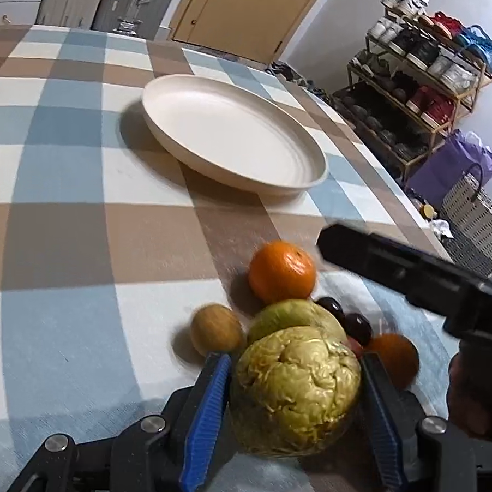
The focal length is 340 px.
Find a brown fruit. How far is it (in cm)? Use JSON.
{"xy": [215, 328], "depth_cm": 17.3}
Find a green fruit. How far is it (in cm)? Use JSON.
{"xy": [288, 313], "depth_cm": 17.9}
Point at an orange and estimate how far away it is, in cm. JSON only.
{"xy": [282, 272], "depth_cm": 21.8}
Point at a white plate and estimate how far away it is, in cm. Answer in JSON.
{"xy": [234, 136], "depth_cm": 35.9}
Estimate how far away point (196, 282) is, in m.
0.22
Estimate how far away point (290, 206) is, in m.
0.34
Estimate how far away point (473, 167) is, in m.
1.40
